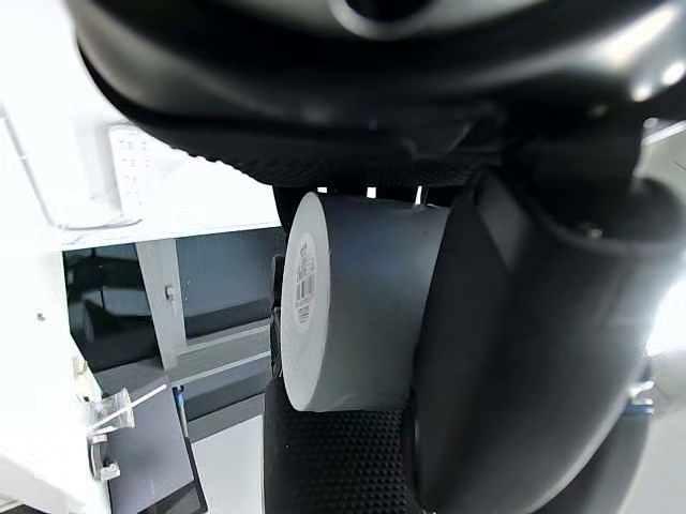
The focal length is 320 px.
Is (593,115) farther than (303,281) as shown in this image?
No

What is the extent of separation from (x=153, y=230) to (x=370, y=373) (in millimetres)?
979

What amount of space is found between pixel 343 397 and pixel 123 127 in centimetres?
81.0

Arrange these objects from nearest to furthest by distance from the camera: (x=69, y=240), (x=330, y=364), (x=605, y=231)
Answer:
1. (x=605, y=231)
2. (x=330, y=364)
3. (x=69, y=240)

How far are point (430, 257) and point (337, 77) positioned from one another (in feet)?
0.140

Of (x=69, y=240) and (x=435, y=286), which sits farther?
(x=69, y=240)

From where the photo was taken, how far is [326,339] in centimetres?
7.0

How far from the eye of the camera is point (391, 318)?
7.4 cm

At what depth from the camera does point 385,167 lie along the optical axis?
6.5cm

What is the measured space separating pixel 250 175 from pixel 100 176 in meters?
0.844

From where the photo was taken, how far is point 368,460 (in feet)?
0.306

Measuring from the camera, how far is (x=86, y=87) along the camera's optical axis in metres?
0.575

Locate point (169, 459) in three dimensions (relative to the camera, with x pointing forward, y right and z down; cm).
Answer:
(90.5, -53.8, 53.4)

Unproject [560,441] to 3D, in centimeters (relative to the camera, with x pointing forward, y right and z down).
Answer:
(5.1, 3.2, 2.7)

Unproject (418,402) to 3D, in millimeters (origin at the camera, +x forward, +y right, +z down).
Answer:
(64, 12, 26)

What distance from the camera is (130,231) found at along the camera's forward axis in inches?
32.67

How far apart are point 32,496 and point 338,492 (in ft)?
1.795

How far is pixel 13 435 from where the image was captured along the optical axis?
1.135 feet

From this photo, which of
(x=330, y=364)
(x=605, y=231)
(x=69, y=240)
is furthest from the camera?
(x=69, y=240)

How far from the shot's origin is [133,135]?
0.662 m

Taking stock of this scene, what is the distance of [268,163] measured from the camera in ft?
0.211

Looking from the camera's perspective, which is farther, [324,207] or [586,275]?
[324,207]
